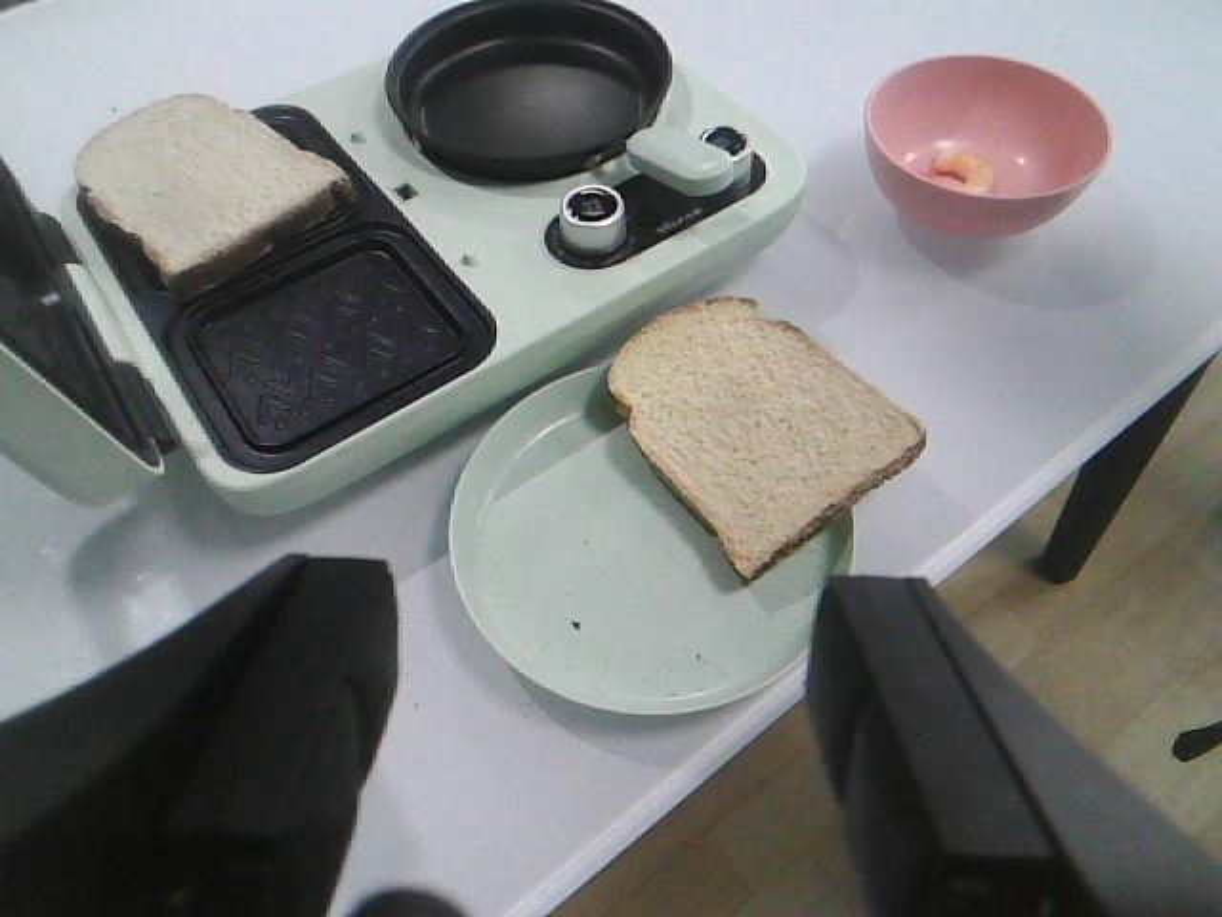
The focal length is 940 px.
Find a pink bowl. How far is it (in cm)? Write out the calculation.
Position in the image: (1024, 123)
Opposite edges: (867, 146), (1110, 146)
Size in pixels = 1110 − 867 = 243 px
True size ≈ 13.4 cm
Depth = focal length × true size / size in pixels = 940 × 13.4 / 243 = 51.8 cm
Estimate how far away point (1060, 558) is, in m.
1.17
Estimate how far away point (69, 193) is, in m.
0.51
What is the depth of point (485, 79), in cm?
57.8
